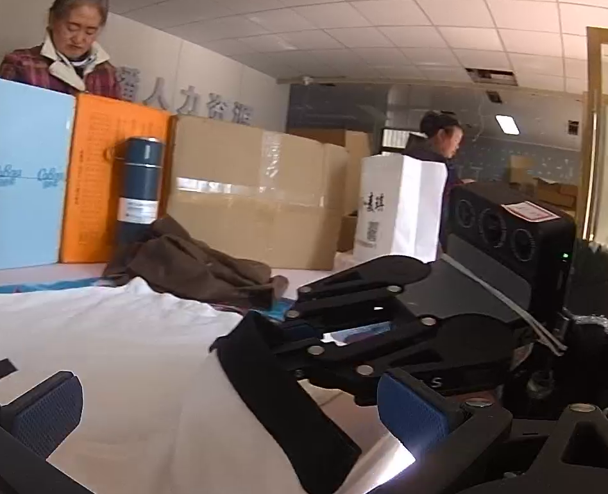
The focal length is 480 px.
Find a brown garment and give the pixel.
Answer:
[191, 266]

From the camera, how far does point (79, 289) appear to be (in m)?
0.531

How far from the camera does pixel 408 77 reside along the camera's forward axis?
569.7 centimetres

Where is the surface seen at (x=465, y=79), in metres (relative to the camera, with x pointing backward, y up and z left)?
(-5.298, 1.986, -1.993)

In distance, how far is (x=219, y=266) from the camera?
0.687 meters

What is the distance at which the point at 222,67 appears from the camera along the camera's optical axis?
5696 millimetres

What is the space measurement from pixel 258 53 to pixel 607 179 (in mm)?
4140

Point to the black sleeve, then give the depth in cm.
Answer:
[280, 414], 20.5 cm

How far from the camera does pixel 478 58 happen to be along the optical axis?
4537mm

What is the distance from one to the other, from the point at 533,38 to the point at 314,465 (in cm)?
456.0

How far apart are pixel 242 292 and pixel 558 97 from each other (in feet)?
18.604

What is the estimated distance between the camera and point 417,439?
11.3 centimetres

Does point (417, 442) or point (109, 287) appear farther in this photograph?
point (109, 287)

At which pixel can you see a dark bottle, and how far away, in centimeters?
(140, 188), 76.9 centimeters

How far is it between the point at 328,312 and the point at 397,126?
6.091m

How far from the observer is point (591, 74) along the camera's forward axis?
2.545 metres

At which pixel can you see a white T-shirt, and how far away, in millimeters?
[102,355], 358 millimeters

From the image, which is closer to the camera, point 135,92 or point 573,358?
point 573,358

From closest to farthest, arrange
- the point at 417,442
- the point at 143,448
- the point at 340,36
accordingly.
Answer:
the point at 417,442, the point at 143,448, the point at 340,36

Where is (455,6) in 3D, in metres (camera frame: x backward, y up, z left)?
(-3.489, 1.978, -1.319)

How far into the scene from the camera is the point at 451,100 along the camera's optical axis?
561.6 cm
